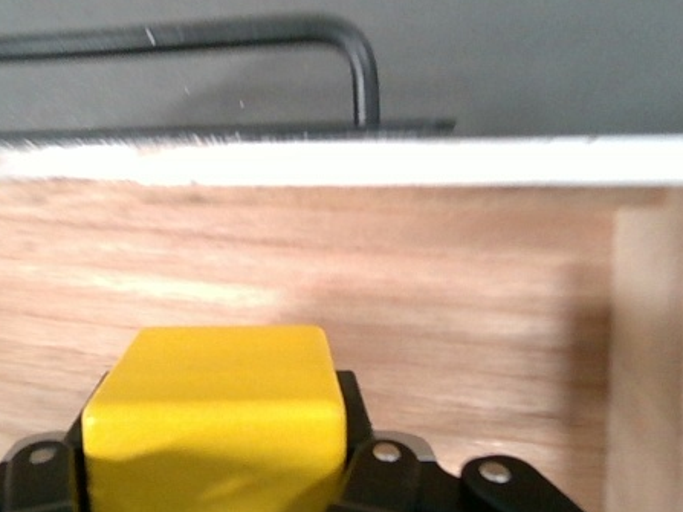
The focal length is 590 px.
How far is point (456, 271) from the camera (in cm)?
20.3
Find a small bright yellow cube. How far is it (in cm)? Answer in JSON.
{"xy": [216, 427], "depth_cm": 11.4}
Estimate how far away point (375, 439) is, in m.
0.121
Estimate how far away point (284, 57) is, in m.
0.303
